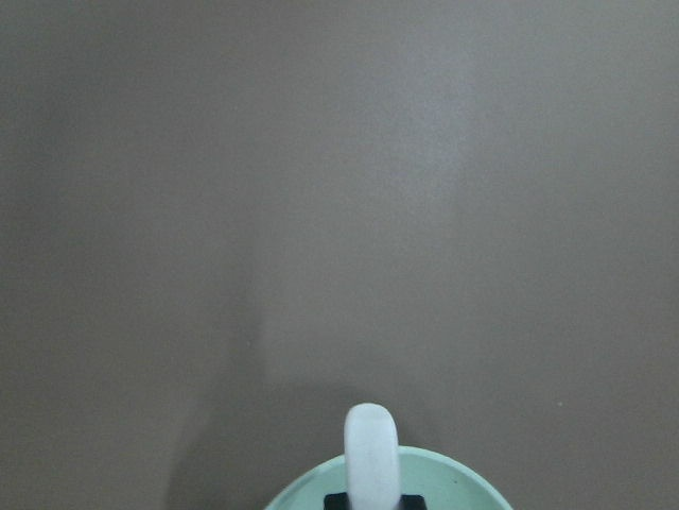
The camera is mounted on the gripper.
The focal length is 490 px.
The nearer to the camera, of the spot at (121, 480) and the spot at (157, 165), is the spot at (121, 480).
The nearer to the camera, of the spot at (112, 237) and the spot at (577, 394), is the spot at (112, 237).
The nearer to the camera, of the spot at (595, 257) and the spot at (65, 87), is the spot at (65, 87).
From where the picture was taken, the spot at (579, 24) is about 38.0 cm away.
The estimated distance from the spot at (65, 87) to the spot at (595, 257) is 33.2 cm.
The vector from the spot at (577, 394) to the spot at (579, 24) has a length of 27.9 cm.
The spot at (121, 480) and the spot at (112, 237) are 11.4 cm apart.
